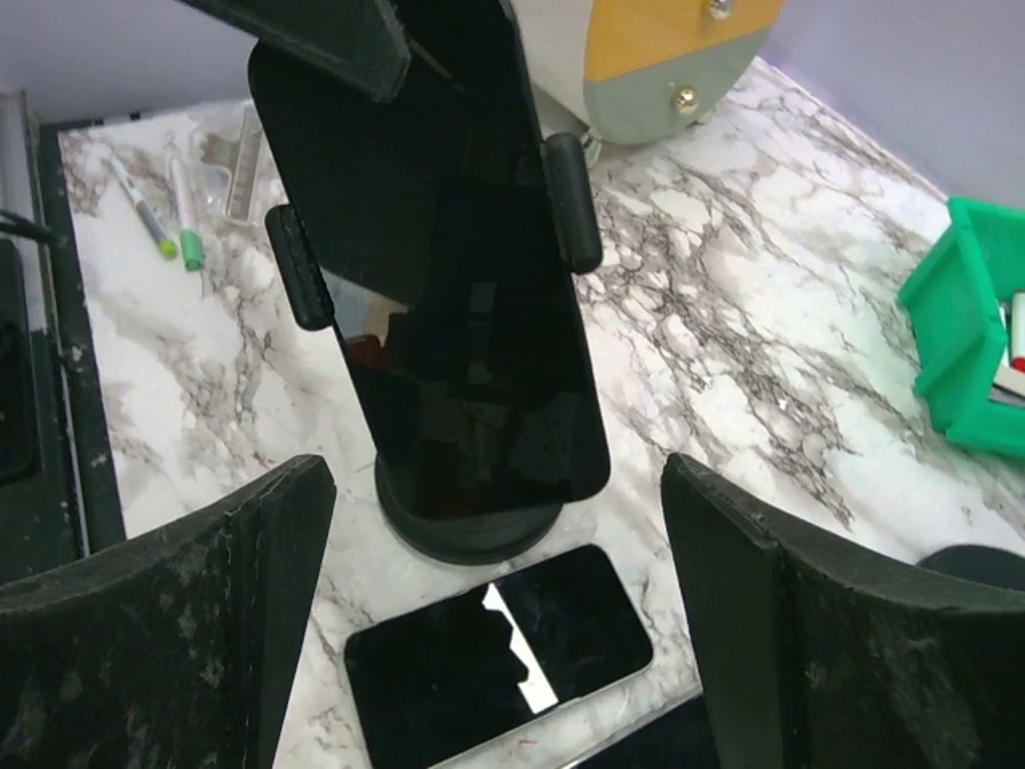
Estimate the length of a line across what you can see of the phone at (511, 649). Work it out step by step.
True size ~ 14.2 cm
Endpoints: (360, 714), (628, 601)
Size in pixels = sqrt((628 - 360)**2 + (714 - 601)**2) = 291 px
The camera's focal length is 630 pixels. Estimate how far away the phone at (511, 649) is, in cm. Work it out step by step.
Depth = focal length * true size / size in pixels = 630 * 14.2 / 291 = 30.7 cm
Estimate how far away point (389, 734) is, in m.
0.28
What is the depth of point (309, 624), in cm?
31.5
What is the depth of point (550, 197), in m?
0.17
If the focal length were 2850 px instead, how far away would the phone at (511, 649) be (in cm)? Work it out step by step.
Depth = focal length * true size / size in pixels = 2850 * 14.2 / 291 = 139.1 cm
